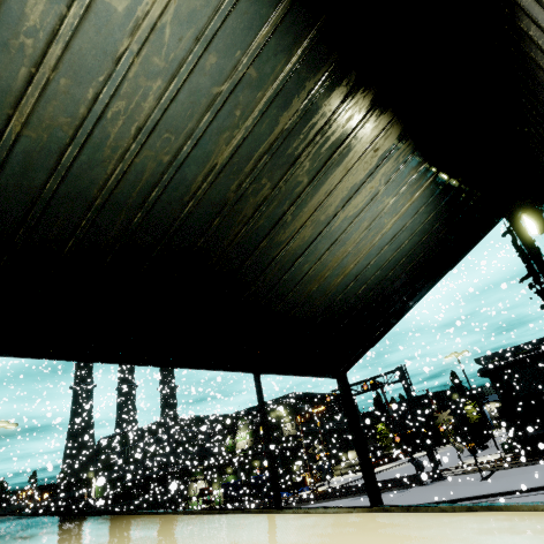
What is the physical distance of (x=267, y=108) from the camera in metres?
4.23

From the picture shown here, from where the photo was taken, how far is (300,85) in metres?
4.23

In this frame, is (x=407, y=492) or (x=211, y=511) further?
(x=407, y=492)

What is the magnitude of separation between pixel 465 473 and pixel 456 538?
3527 cm

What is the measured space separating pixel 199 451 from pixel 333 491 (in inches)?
1397

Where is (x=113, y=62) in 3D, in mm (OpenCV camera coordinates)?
(-1410, -1878, 3235)

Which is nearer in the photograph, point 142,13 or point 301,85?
point 142,13

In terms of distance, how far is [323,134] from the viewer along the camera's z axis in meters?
4.85

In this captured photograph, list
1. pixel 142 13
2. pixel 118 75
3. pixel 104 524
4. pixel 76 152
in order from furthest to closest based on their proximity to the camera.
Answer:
pixel 76 152, pixel 118 75, pixel 142 13, pixel 104 524

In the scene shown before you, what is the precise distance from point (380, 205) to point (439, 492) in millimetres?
24406

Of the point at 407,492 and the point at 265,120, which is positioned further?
the point at 407,492

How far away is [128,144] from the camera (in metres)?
3.77

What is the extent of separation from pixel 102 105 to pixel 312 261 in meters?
4.17

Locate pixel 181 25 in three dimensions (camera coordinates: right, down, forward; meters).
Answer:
(-0.82, -2.26, 3.29)

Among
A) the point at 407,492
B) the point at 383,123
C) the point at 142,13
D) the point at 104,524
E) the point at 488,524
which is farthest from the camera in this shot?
the point at 407,492

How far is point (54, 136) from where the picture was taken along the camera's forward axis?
3409mm

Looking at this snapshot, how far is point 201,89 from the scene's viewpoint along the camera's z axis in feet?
12.3

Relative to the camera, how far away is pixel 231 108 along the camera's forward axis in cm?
402

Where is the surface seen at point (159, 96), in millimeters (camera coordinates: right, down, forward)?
(-1108, -1753, 3595)

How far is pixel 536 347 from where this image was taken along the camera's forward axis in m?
46.5

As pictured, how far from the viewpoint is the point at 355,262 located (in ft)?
24.0

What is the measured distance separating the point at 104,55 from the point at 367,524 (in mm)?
3867

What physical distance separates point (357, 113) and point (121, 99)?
3.01m
